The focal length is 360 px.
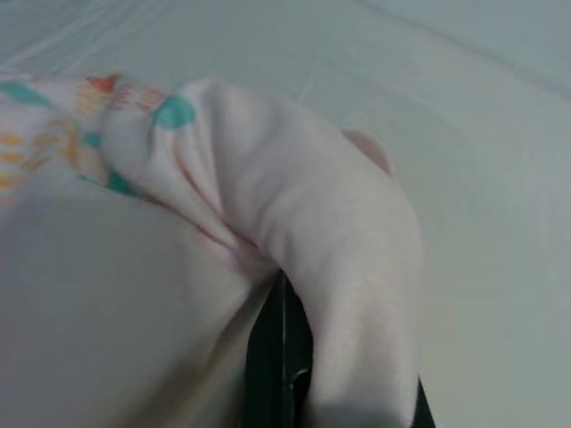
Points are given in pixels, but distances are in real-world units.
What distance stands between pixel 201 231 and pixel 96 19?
43.9cm

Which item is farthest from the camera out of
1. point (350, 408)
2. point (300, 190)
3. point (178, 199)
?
point (178, 199)

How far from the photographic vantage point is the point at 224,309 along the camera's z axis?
0.098 m

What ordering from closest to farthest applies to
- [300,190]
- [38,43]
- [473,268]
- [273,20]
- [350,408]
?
[350,408]
[300,190]
[473,268]
[38,43]
[273,20]

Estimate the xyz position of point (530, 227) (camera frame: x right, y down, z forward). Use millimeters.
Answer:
(228, 16, 327)

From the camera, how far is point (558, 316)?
0.273m

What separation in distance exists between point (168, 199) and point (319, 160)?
4.8 cm

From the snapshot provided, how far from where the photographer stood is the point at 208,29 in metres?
0.442

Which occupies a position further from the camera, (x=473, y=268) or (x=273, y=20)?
(x=273, y=20)

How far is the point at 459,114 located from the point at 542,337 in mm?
264

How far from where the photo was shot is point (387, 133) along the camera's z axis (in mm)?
374

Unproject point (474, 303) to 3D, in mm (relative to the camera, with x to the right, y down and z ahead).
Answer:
(142, 69, 265)

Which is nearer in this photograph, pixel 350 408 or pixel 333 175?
pixel 350 408

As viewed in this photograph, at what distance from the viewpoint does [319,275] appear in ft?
0.233

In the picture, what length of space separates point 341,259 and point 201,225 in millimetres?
50

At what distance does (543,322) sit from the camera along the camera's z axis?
0.267 m

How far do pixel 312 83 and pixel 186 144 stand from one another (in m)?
0.330

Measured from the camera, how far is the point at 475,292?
0.271 metres

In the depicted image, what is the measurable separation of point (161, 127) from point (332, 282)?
2.92 inches

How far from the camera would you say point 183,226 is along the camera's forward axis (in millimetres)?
111

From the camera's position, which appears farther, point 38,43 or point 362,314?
point 38,43

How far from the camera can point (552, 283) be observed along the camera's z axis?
0.292m

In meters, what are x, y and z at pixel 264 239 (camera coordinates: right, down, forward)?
(-0.004, 0.007, 0.088)
